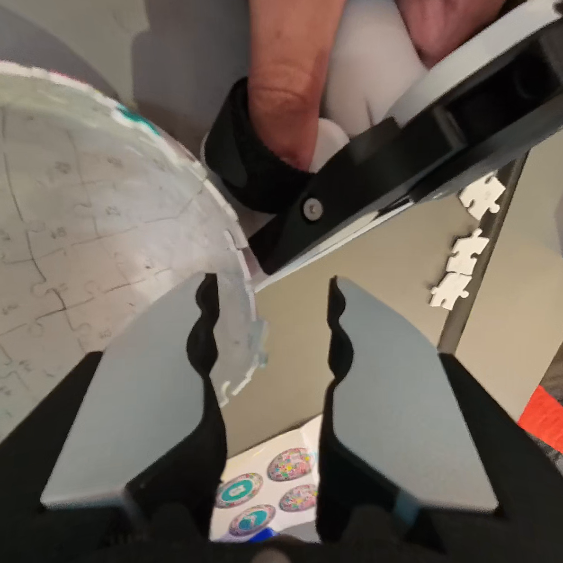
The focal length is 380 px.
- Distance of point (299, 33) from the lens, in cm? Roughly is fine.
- about 10 centimetres
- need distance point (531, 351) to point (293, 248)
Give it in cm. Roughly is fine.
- about 37 centimetres
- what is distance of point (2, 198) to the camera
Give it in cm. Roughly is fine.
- about 14 centimetres
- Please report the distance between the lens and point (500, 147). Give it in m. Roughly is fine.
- about 0.09 metres
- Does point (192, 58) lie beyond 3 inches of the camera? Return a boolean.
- true
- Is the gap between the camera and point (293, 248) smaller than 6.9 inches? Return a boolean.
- true
